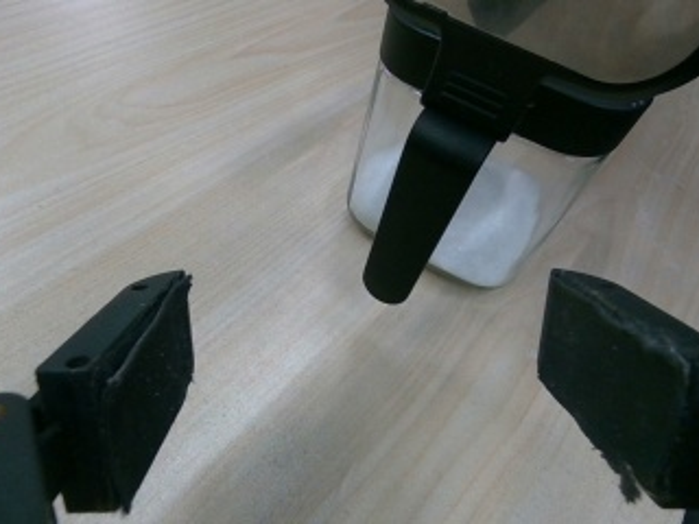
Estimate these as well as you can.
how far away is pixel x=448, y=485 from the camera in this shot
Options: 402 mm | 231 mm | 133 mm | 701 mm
133 mm
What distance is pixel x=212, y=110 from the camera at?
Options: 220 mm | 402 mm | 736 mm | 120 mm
220 mm
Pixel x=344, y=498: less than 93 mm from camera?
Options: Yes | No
No
